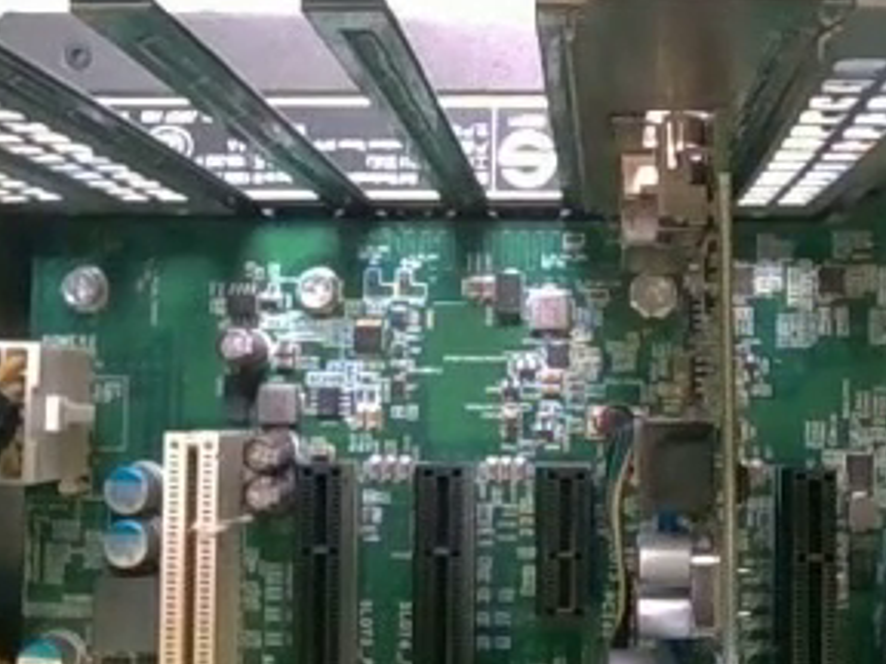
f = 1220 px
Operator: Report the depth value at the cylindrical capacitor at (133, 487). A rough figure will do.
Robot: ~0.21 meters
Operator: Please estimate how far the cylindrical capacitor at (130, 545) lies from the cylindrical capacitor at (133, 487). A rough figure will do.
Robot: ~0.01 meters
